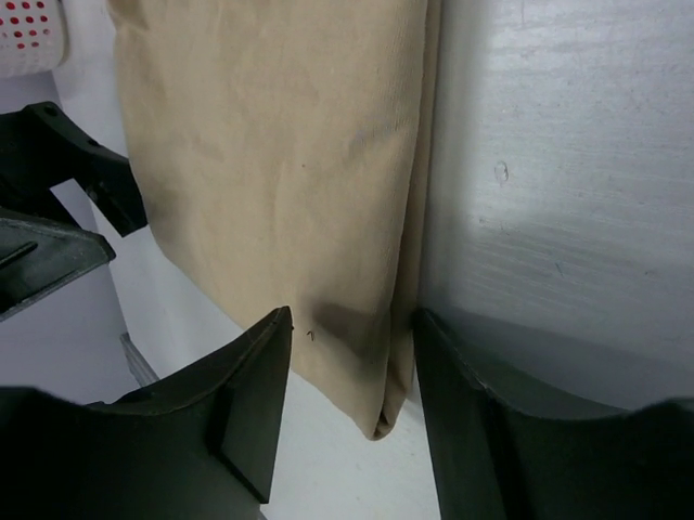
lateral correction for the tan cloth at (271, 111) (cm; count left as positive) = +3
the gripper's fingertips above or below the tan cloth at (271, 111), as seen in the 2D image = below
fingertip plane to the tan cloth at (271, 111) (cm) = 7
